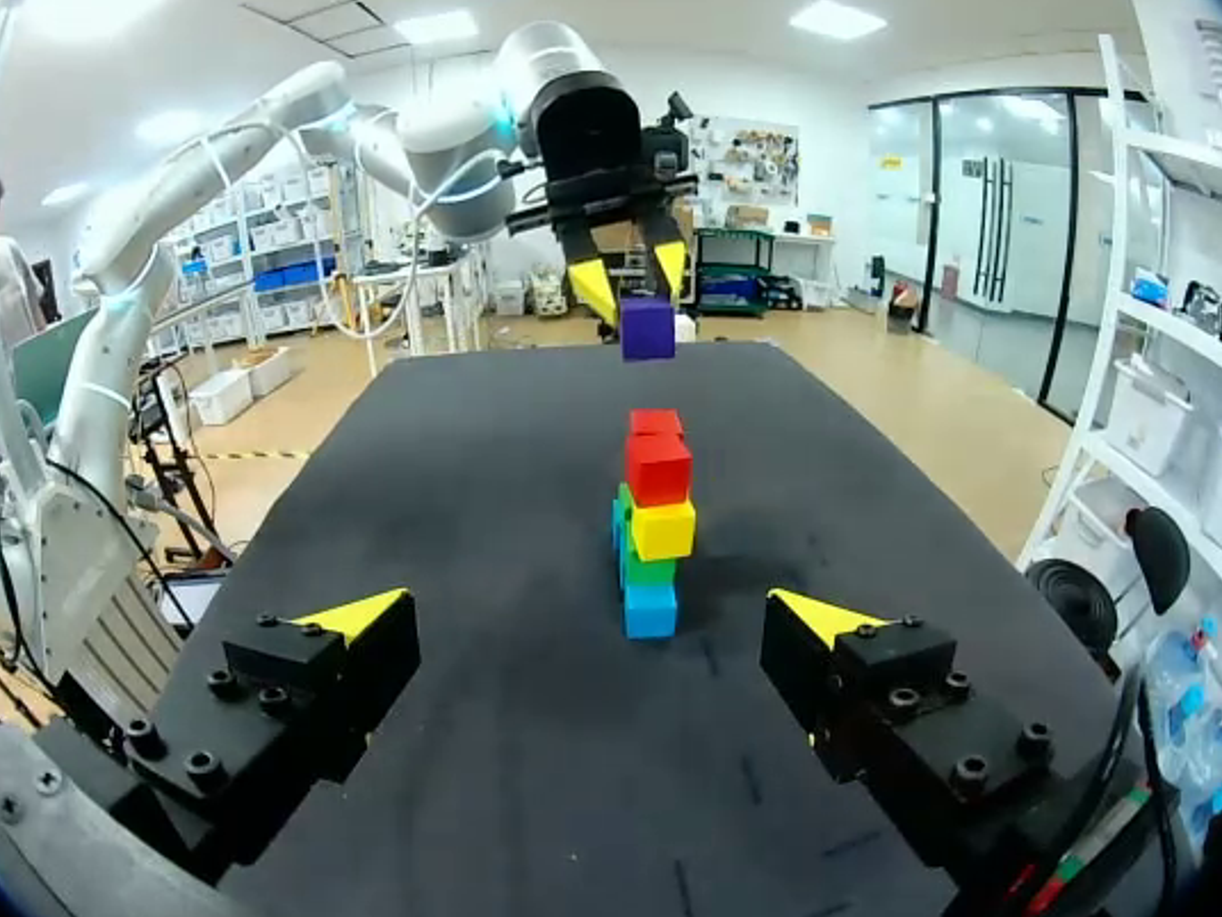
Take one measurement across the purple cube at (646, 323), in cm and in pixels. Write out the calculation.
True size ≈ 3.4 cm
Opposite edges: (645, 298), (649, 359)
Size in pixels = √((649 - 645)² + (359 - 298)²) = 61 px
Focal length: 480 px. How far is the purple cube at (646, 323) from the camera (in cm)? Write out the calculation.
Distance from the camera = focal length × true size / size in pixels = 480 × 3.4 / 61 = 26.8 cm
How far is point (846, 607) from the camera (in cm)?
29.5
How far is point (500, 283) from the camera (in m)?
3.949
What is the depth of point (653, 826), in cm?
17.2
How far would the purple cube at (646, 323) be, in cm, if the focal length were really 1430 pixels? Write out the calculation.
Distance from the camera = focal length × true size / size in pixels = 1430 × 3.4 / 61 = 79.7 cm
